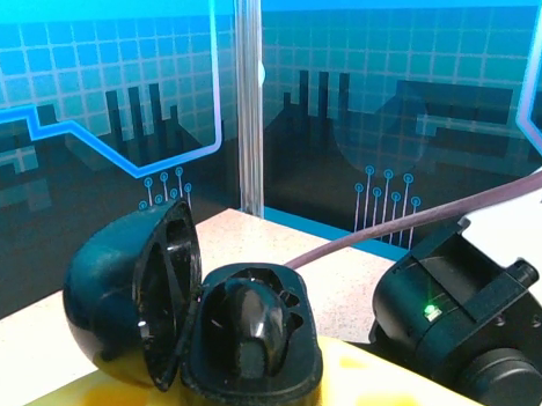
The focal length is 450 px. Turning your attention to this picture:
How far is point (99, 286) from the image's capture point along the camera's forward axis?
0.210 feet

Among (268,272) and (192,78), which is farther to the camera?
(192,78)

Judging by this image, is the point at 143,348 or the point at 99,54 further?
the point at 99,54

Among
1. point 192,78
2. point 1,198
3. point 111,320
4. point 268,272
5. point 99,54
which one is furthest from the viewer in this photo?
point 192,78

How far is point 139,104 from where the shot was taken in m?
0.76

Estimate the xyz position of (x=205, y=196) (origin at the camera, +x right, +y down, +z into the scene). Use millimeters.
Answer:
(-136, -14, 932)

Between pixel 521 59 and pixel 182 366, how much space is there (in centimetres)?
71.7

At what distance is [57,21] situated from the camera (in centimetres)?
61.6

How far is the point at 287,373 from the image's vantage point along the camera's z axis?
6.3 centimetres

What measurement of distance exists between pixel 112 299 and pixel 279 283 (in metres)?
0.04

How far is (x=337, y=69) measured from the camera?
0.82 metres

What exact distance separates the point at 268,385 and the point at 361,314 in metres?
0.62

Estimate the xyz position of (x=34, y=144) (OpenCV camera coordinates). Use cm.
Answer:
(-34.1, -8.5, 62.8)

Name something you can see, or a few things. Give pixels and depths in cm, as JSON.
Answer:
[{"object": "black charging case", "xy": [249, 369], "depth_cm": 6.2}, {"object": "black earbud", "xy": [249, 323], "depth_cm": 6.5}]

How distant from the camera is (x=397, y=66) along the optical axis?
0.75m

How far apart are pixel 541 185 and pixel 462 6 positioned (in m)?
0.55

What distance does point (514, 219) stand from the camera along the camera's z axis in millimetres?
215

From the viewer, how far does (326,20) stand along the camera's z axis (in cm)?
80.0
